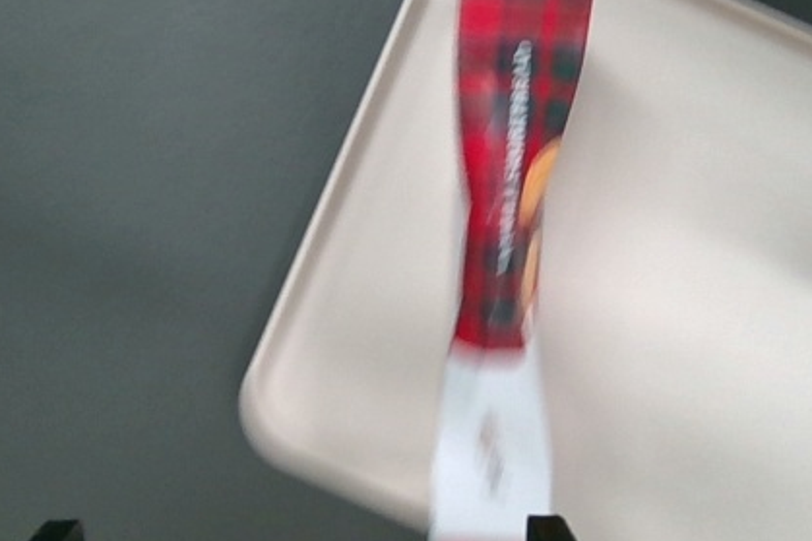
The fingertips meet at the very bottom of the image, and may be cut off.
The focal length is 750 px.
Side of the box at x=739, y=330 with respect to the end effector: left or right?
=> Right, that's it.
